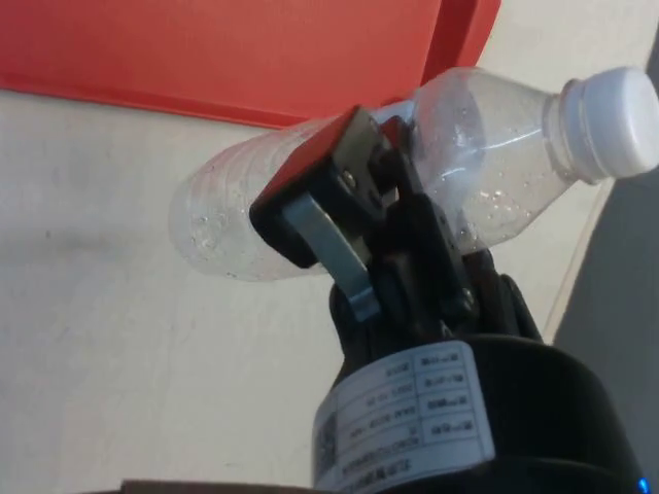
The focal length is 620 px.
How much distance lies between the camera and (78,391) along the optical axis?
50.4cm

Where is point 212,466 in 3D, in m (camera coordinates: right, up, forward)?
(-0.111, -0.195, 0.588)

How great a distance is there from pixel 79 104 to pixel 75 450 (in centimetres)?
28.4

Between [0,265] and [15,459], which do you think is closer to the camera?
[0,265]

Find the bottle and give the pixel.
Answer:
(475,144)

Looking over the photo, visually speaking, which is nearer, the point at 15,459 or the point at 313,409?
the point at 15,459

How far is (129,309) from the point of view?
1.622ft

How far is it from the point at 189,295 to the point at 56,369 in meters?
0.115

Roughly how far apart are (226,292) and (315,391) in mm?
148

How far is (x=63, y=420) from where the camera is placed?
20.02 inches

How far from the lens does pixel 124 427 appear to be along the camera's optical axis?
1.750ft

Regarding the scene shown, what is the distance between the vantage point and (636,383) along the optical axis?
49.95 inches

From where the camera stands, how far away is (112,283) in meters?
0.481

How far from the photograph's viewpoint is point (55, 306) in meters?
0.470

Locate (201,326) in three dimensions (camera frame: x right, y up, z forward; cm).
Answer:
(-10.9, -5.8, 52.6)

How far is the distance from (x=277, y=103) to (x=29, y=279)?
222mm

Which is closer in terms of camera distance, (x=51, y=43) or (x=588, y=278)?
(x=51, y=43)

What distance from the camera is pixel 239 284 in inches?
20.62
